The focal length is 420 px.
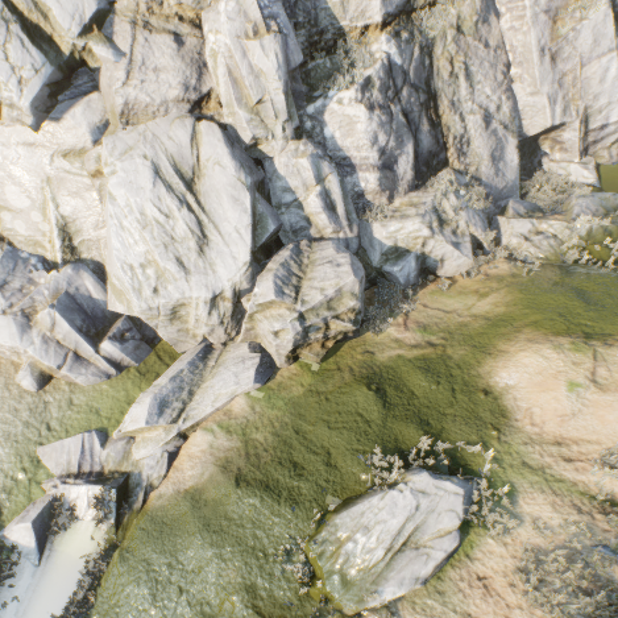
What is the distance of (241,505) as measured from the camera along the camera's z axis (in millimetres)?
9927

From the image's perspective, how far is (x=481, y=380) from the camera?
1147 centimetres

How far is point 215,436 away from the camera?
37.9ft

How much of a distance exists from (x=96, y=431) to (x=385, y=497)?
8.63 metres

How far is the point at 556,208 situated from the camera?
1621cm

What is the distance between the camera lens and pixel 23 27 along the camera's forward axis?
12224 mm

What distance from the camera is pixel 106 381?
43.1 feet

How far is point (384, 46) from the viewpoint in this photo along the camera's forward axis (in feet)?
46.0

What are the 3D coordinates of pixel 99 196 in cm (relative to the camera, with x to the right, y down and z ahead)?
(-672, -350, 1347)

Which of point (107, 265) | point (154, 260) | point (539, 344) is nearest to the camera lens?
point (539, 344)

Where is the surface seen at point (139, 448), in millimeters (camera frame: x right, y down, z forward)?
(-4973, 4106, 11647)

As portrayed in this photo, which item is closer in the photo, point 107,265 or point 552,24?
point 107,265

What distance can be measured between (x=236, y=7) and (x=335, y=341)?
31.3ft

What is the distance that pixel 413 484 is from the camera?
9.39 metres

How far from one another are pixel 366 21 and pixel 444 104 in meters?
3.74

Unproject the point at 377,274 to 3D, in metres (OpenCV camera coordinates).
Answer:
(2.25, -1.06, 14.49)

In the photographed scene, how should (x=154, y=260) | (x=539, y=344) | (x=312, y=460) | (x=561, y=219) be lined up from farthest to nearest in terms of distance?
(x=561, y=219) → (x=154, y=260) → (x=539, y=344) → (x=312, y=460)

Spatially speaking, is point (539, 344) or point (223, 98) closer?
point (539, 344)

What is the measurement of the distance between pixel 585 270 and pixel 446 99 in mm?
7300

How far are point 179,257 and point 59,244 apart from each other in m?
4.34

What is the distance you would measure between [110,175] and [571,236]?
46.5 feet

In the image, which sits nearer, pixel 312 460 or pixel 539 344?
pixel 312 460

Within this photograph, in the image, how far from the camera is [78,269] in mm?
13141
